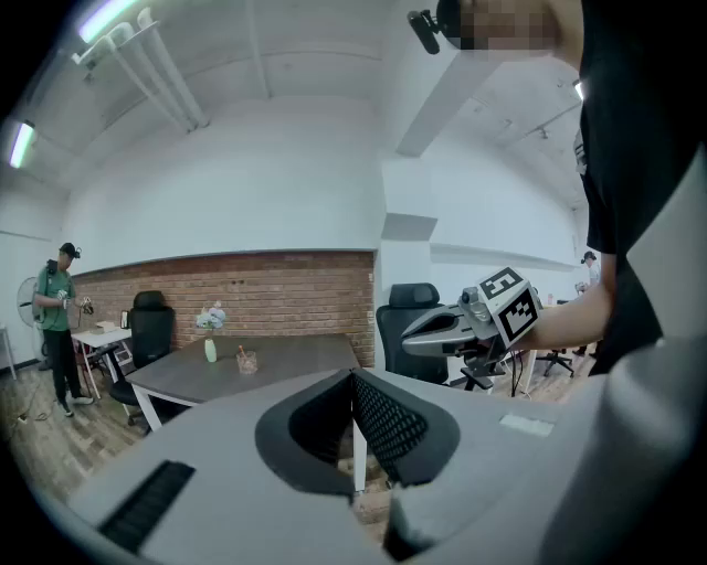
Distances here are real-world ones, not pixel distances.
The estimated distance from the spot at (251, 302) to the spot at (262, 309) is 4.1 inches.
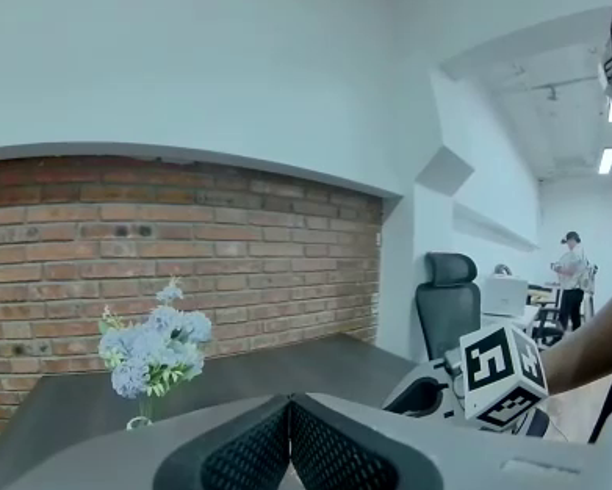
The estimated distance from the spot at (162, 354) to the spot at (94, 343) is 23.3 inches.
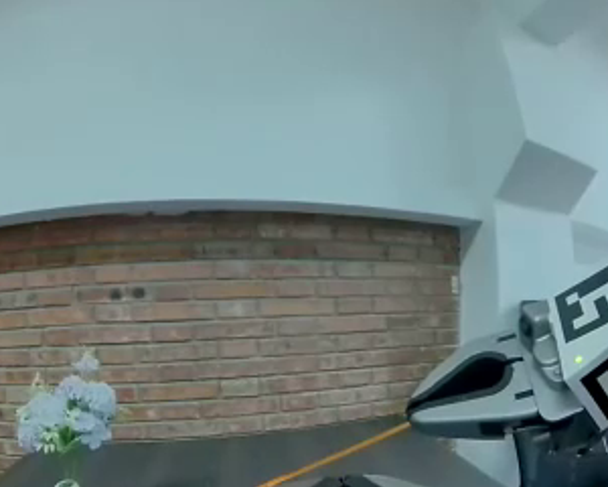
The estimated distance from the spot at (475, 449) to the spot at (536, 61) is 54.8 inches.
